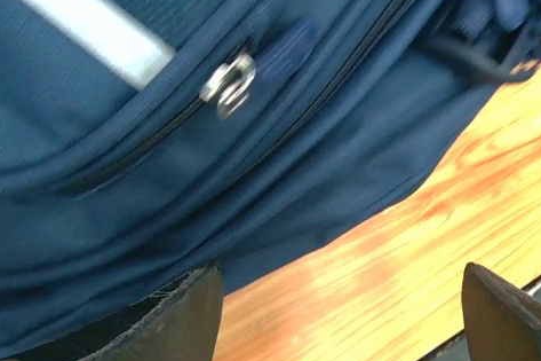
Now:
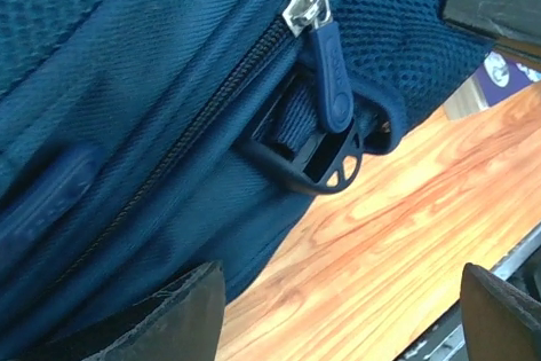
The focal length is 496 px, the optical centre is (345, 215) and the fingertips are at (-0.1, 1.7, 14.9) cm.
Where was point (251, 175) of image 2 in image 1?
[428, 73]
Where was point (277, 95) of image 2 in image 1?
out of view
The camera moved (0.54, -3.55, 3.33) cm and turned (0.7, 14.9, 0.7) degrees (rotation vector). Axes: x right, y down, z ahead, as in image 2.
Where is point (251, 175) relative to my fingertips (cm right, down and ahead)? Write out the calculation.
Same point in image 1: (428, 73)
Lens distortion: small
Without the rotation = (428, 73) rotated by (-0.7, -14.9, -0.7) degrees = (296, 81)
Parallax in y = 81 - 175 = -94 px
Pixels from centre = 81 - 215 = -134 px
Depth = (focal length * move down - pixels from centre * move ahead) / parallax = (496 * (-3.55) - (-134) * 3.33) / (-94) = (-1760.8 - (-446.22)) / (-94) = -1314.58 / (-94) = 14.0 cm
Right of the camera = (x - centre x) * depth / focal length = (251 - 345) * 14.0 / 496 = -2.7 cm
Down from the camera = (y - centre y) * depth / focal length = (175 - 215) * 14.0 / 496 = -1.1 cm
From the fingertips = (right, down, depth) - fingertips = (-2.7, -1.1, 14.0) - (-0.1, 1.7, 14.9) = (-2.6, -2.8, -0.9) cm
Between the fingers? no
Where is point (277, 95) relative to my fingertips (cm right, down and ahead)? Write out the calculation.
Same point in image 1: out of view, so can't triangulate
Depth by eye ~ 13.0 cm
Right of the camera = (x - centre x) * depth / focal length = (277 - 345) * 13.0 / 496 = -1.8 cm
Down from the camera = (y - centre y) * depth / focal length = (95 - 215) * 13.0 / 496 = -3.1 cm
From the fingertips = (right, down, depth) - fingertips = (-1.8, -3.1, 13.0) - (-0.1, 1.7, 14.9) = (-1.7, -4.8, -1.9) cm
Between the fingers? no
